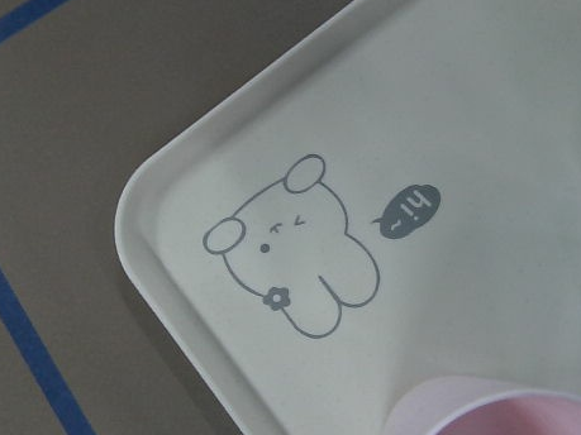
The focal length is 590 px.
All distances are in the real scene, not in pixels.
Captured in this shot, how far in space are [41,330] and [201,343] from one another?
6.8 centimetres

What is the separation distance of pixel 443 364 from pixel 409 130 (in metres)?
0.095

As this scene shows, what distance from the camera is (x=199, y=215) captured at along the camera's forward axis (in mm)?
241

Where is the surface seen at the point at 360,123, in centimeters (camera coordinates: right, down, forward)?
(2.9, -3.9, 24.3)

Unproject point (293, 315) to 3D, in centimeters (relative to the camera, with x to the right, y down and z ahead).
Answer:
(0.1, 3.9, 23.6)

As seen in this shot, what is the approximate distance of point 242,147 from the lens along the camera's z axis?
0.798 ft

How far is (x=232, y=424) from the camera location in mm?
233

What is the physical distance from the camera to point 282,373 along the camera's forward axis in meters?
0.234

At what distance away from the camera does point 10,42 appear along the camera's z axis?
0.251 m

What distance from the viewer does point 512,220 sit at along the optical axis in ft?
0.781

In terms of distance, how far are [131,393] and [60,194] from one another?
88mm

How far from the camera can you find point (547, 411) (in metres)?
0.215

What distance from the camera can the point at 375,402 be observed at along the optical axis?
232 millimetres

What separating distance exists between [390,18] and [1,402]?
0.225 m

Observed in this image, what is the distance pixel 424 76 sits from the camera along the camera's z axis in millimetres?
245

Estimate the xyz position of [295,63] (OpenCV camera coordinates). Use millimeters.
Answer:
(2, -62, 240)

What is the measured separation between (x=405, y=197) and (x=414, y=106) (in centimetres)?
3.8

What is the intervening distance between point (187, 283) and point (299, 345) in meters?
0.051
